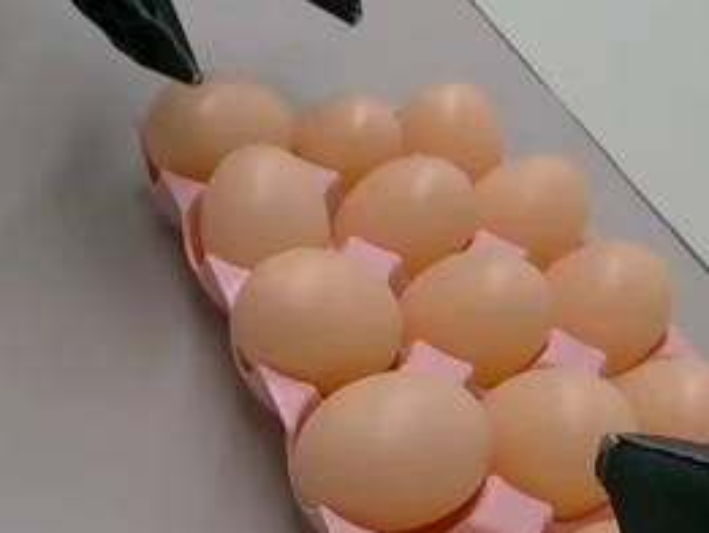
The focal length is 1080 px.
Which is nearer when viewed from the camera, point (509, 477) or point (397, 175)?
point (509, 477)

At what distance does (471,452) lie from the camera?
0.265m

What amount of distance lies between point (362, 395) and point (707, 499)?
0.183m

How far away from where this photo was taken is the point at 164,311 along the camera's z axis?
34.1 cm

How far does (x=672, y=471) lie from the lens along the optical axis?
0.304ft

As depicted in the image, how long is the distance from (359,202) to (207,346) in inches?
2.61

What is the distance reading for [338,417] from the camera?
0.265m

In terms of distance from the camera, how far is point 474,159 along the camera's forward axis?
0.398 m

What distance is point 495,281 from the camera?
1.030 feet

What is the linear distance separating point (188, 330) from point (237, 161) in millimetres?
55

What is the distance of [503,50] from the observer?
0.543 meters

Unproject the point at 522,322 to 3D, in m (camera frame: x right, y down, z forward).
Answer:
(0.046, 0.016, 0.310)

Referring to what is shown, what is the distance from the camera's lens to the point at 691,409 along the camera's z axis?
301 millimetres

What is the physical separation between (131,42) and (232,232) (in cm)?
6.4

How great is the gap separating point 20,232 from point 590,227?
0.725 feet

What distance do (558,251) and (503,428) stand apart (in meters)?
0.099

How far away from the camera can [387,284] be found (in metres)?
0.308

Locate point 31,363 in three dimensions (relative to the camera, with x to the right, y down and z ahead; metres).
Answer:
(-0.095, 0.028, 0.306)

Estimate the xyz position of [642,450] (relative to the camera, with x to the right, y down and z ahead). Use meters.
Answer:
(0.025, 0.016, 0.099)
